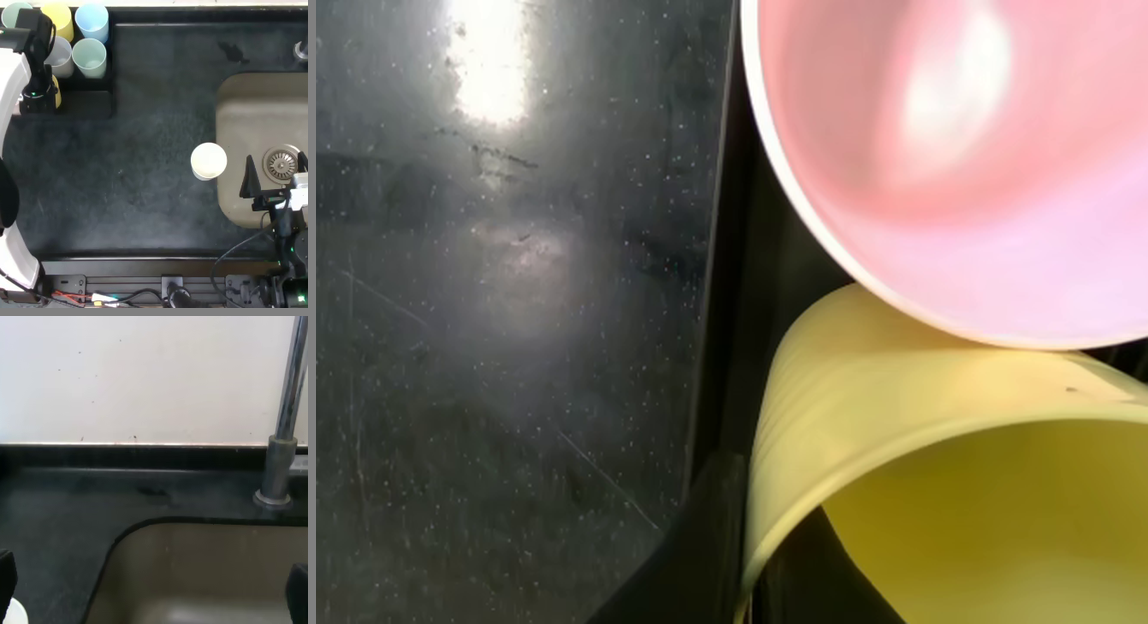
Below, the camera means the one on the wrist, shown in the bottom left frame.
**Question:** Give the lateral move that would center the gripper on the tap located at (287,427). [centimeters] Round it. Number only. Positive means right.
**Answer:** 17

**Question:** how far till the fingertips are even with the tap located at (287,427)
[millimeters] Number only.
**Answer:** 311

